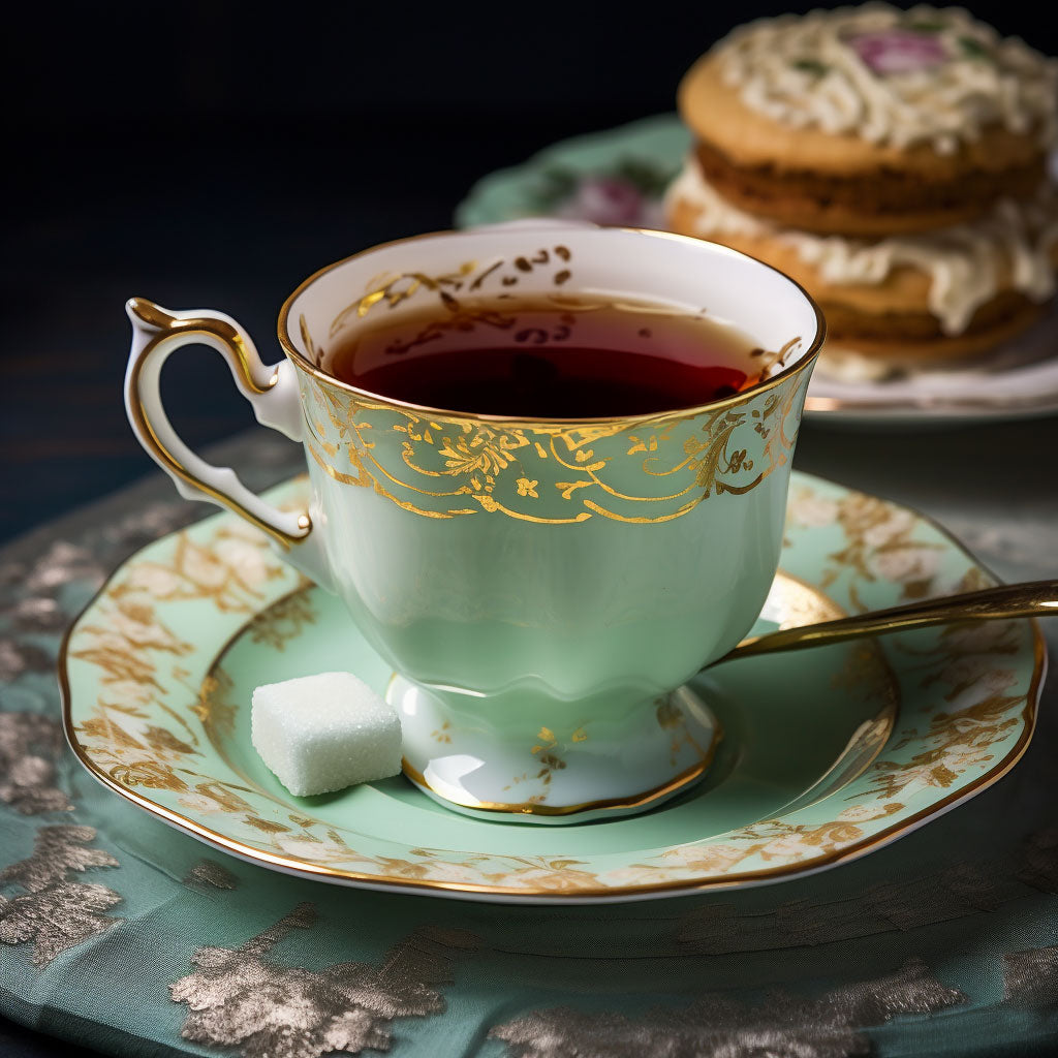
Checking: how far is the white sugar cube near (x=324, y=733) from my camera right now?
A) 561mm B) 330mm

B) 330mm

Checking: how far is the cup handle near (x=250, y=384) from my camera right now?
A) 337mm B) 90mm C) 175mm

A) 337mm

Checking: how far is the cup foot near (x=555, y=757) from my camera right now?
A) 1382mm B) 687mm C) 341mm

C) 341mm

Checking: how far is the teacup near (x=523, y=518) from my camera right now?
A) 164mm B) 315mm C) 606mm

B) 315mm

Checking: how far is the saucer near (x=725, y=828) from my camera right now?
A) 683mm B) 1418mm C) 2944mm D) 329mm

D) 329mm

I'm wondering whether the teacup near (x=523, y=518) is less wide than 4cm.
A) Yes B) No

B) No

